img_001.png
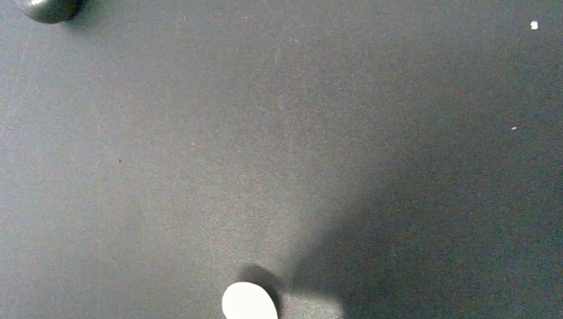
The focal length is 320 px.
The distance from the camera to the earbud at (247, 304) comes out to 128 mm.
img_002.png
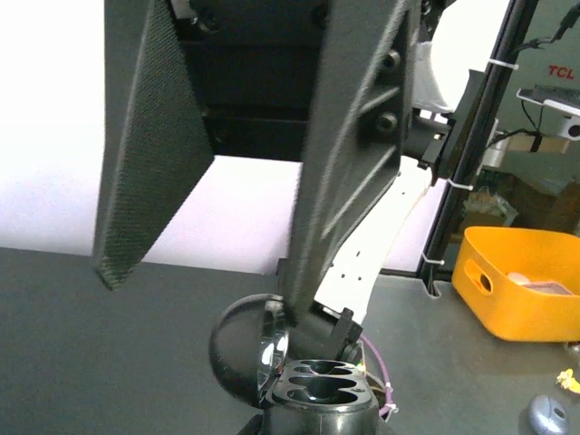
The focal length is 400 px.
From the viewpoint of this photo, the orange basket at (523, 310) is 596 mm away.
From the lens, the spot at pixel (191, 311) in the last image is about 614 mm away.
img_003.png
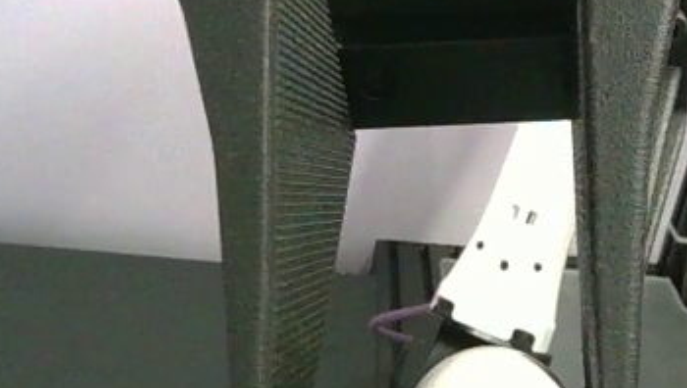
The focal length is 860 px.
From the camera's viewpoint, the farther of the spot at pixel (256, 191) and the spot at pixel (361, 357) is the spot at pixel (361, 357).
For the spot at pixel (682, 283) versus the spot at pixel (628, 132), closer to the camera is the spot at pixel (628, 132).
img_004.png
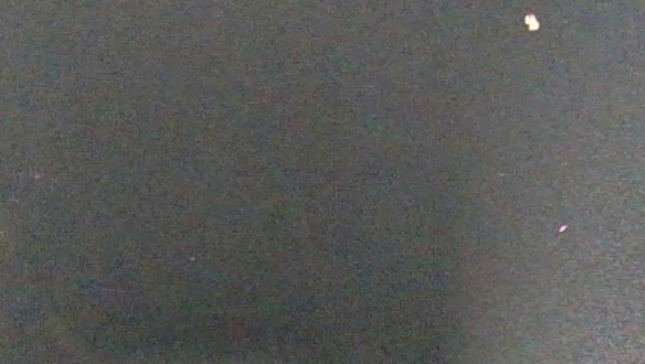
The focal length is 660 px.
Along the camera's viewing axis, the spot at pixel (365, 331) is 107 mm out.
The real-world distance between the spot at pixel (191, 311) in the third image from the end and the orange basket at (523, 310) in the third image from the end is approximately 520 mm.
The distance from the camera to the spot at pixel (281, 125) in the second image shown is 146 mm.
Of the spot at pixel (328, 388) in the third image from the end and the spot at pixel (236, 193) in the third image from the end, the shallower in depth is the spot at pixel (328, 388) in the third image from the end.
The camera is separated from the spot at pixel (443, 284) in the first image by 103 mm.
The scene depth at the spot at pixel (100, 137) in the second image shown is 656 mm.
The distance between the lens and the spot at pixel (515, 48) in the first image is 97 mm.
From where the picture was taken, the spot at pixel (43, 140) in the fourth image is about 97 mm away.
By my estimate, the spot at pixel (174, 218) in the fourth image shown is 101 mm from the camera.
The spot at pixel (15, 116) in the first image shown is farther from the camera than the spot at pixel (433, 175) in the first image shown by 104 mm.
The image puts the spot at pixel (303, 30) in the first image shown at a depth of 127 mm.
